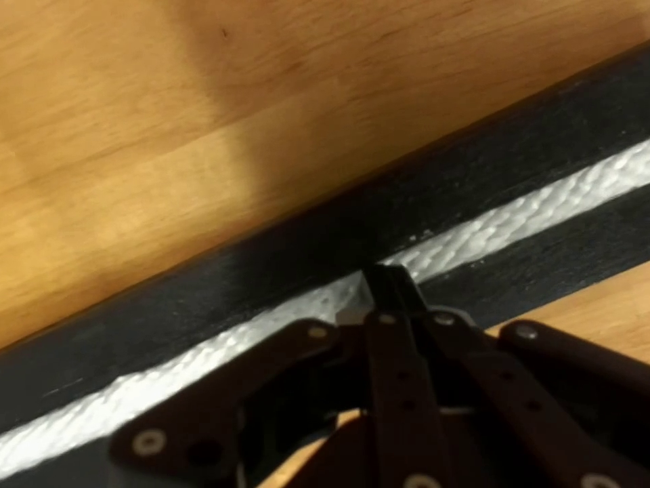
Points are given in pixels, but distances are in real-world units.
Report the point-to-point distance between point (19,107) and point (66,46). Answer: approximately 33 mm
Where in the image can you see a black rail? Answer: (269,270)
